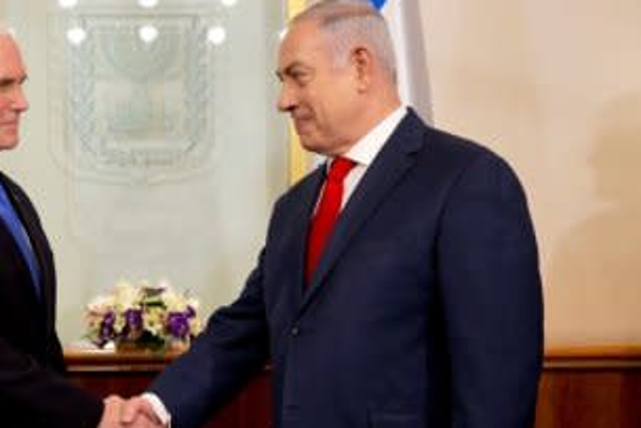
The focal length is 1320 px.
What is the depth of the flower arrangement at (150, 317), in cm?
393.9
